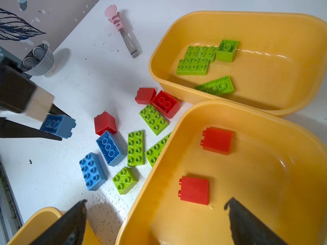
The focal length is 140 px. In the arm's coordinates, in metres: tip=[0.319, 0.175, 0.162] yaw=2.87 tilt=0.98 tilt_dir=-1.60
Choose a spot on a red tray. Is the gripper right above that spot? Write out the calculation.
Red tray: at (275, 199)
Where the gripper would land: (188, 205)
Gap right in the image ≈ 0.113 m
Gap up in the image ≈ 0.007 m
Image right, in the arm's axes = (cos(yaw), sin(yaw)) = (cos(2.87), sin(2.87)) = (-0.963, 0.268)
Image up, in the arm's axes = (-sin(yaw), cos(yaw)) = (-0.268, -0.963)
Move = gap right * image right + gap up * image up = 0.113 * (-0.963, 0.268) + 0.007 * (-0.268, -0.963) = (-0.111, 0.024) m
Target = tip + move = (0.319, 0.175) + (-0.111, 0.024) = (0.208, 0.199) m
Distance to move = sqrt((-0.111)^2 + 0.024^2) = 0.114 m
Lined up (within 0.02 m)? 0.114 >= 0.02, so no
